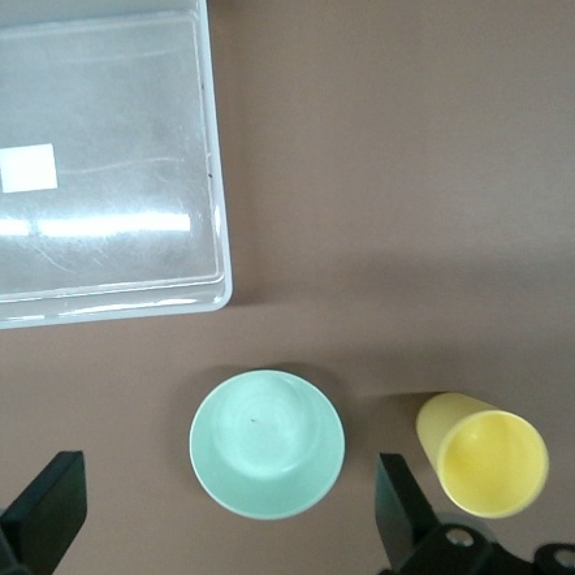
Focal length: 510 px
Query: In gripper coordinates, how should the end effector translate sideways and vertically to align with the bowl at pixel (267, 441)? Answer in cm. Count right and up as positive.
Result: (1.5, -8.8)
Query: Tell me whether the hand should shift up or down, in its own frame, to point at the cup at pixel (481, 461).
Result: down
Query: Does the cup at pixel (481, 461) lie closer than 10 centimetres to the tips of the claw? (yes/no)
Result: No
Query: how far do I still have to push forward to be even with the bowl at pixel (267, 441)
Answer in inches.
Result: 10.2
